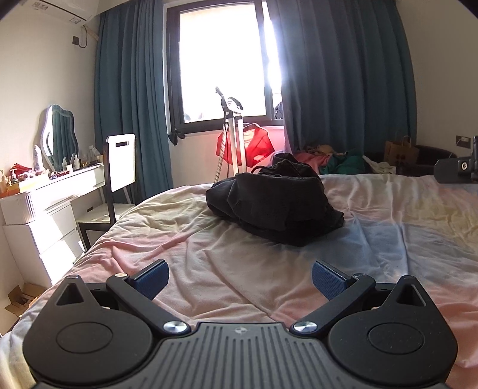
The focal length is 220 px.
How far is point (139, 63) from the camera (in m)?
1.511
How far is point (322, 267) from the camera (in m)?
0.120
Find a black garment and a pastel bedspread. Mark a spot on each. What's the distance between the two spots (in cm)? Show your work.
Black garment: pixel (281, 204), depth ≈ 41.7 cm
Pastel bedspread: pixel (417, 227), depth ≈ 42.9 cm
Offset across the image ≈ 37.3 cm
Depth offset = 42.9 − 41.7 = 1.2 cm
Straight-line distance = √(offset across the image² + depth offset²) = √(37.3² + 1.2²) = 37.3 cm
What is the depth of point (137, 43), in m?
1.444
